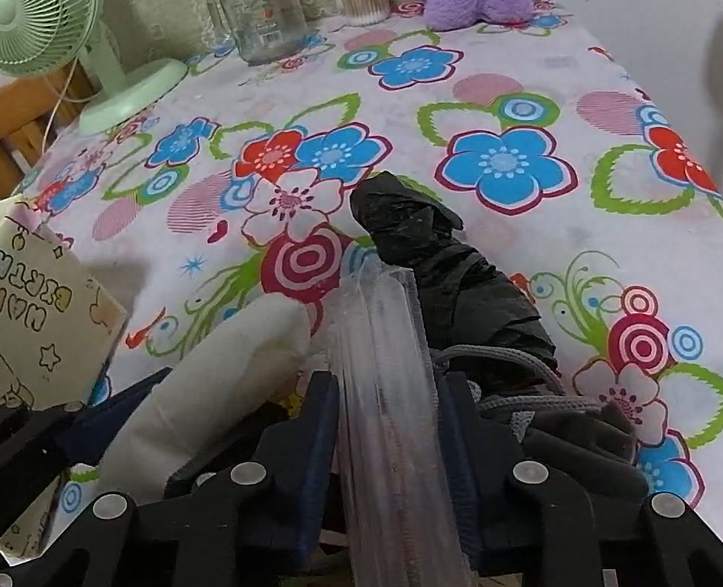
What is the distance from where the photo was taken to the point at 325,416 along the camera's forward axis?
0.101m

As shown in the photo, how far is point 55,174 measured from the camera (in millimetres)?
446

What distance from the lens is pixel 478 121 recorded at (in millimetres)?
281

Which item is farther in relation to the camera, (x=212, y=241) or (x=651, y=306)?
(x=212, y=241)

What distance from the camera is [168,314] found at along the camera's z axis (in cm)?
23.6

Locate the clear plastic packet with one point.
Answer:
[397, 430]

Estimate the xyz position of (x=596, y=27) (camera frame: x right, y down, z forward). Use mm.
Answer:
(327, -372, 500)

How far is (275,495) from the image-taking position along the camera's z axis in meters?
0.077

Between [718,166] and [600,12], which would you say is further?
[718,166]

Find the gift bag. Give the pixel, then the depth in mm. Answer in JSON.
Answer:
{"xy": [12, 326], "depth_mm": 162}

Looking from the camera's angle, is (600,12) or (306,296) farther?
(600,12)

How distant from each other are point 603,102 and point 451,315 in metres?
0.222

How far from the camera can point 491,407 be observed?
4.80 inches

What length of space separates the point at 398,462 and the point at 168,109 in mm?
485

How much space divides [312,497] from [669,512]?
0.214 feet

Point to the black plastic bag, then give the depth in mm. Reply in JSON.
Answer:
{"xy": [433, 260], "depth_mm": 173}

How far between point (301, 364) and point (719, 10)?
0.758 m

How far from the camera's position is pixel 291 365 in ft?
0.439

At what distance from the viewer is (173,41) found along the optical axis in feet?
1.869

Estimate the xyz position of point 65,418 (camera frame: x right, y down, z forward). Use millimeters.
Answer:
(-99, 43, 126)
